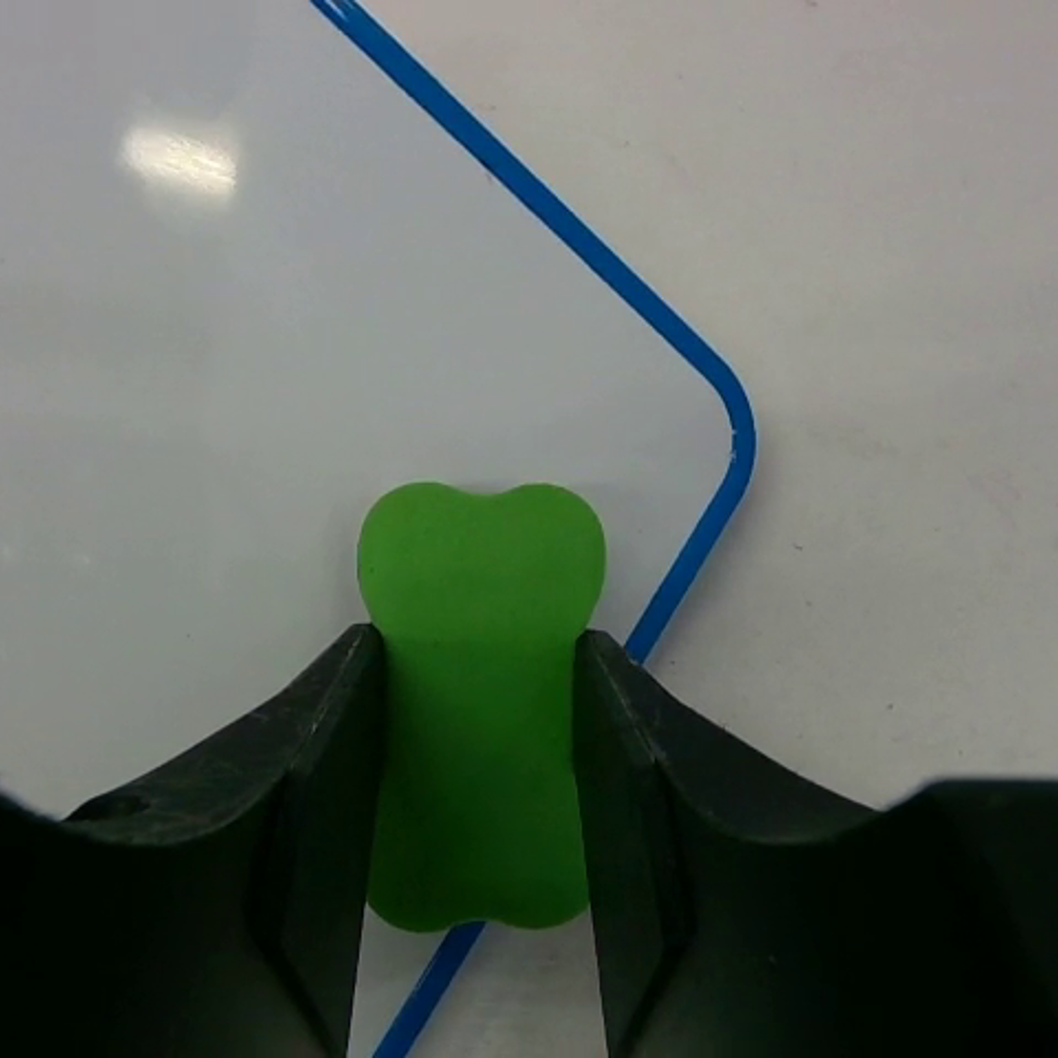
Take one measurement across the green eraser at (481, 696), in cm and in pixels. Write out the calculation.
Actual size ≈ 6.8 cm
Edges: (481, 494), (481, 920)
Size in pixels = 920 - 494 = 426 px
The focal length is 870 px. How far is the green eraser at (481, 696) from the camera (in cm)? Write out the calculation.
Depth = focal length · actual size / size in pixels = 870 · 6.8 / 426 = 13.9 cm
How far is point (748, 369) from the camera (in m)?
0.211
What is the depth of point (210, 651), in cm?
20.9
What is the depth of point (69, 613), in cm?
22.0
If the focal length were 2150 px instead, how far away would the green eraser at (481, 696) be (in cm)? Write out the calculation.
Depth = focal length · actual size / size in pixels = 2150 · 6.8 / 426 = 34.3 cm
